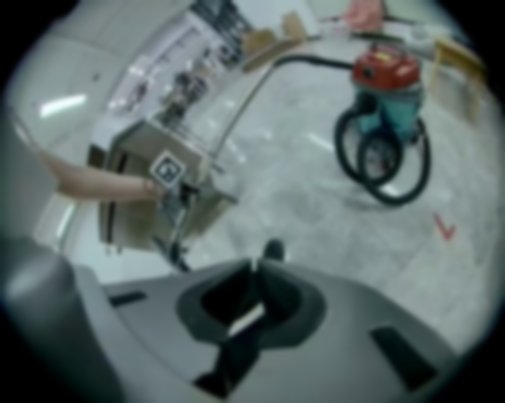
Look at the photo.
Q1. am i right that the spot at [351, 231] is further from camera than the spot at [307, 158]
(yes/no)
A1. no

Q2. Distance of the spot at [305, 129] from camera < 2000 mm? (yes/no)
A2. yes

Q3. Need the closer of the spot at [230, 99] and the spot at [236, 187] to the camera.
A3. the spot at [236, 187]

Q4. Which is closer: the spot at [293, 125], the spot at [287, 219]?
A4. the spot at [287, 219]

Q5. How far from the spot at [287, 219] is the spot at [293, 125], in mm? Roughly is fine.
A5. approx. 703 mm

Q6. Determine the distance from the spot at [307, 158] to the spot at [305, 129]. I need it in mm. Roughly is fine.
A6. approx. 256 mm

